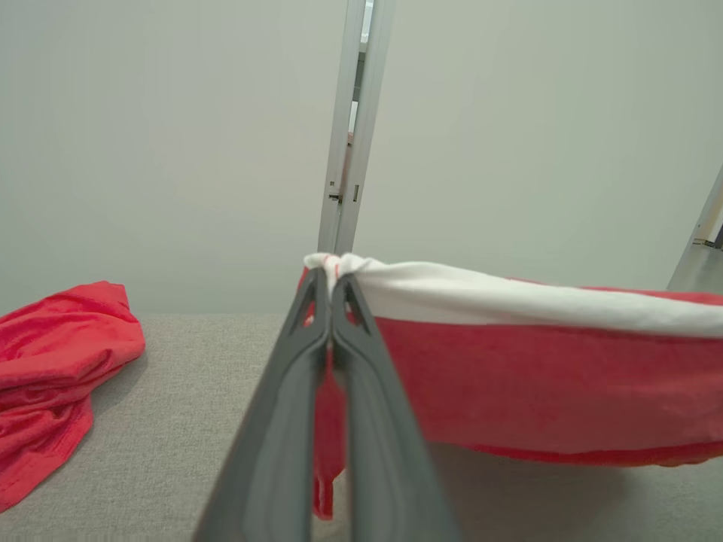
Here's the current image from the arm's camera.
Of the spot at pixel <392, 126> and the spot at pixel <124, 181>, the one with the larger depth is the spot at pixel <392, 126>.
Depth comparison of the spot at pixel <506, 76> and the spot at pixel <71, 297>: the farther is the spot at pixel <506, 76>.
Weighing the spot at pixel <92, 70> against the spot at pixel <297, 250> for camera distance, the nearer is the spot at pixel <92, 70>.
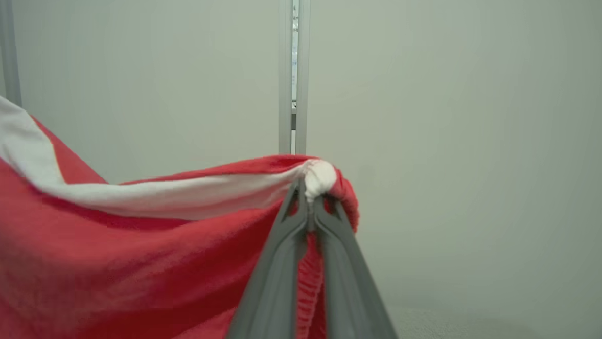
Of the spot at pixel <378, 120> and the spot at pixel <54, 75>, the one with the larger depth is the spot at pixel <54, 75>.
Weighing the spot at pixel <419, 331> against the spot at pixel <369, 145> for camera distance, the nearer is the spot at pixel <419, 331>.
